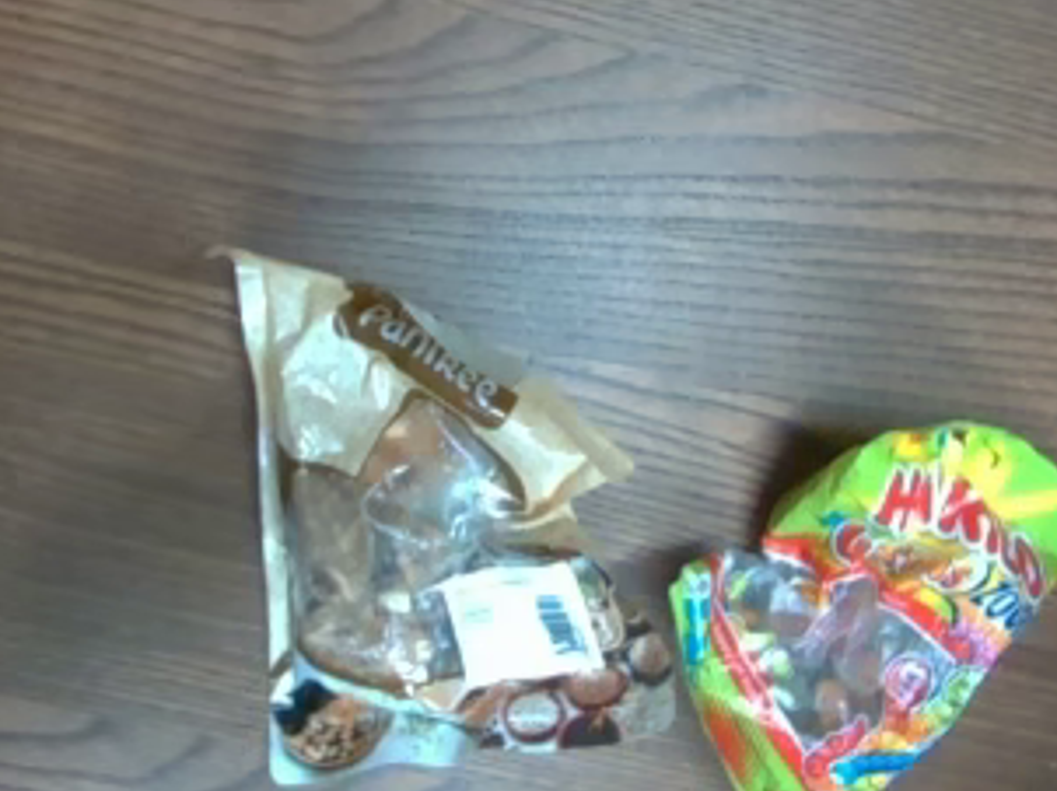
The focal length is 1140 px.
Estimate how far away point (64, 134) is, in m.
0.418
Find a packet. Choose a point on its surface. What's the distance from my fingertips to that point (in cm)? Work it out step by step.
Where the fingertips would meet: at (460, 679), depth: about 9.5 cm
Packet: at (852, 624), depth: about 40.0 cm
Ahead = object depth - fingertip depth = 40.0 - 9.5 = 30.5 cm
Right of the fingertips: about 13.5 cm
Down from the fingertips: about 8.9 cm
Distance = sqrt(ahead^2 + right^2 + down^2) = sqrt(30.5^2 + 13.5^2 + 8.9^2) = 34.5 cm
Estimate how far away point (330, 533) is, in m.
0.399
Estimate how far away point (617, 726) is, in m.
0.403
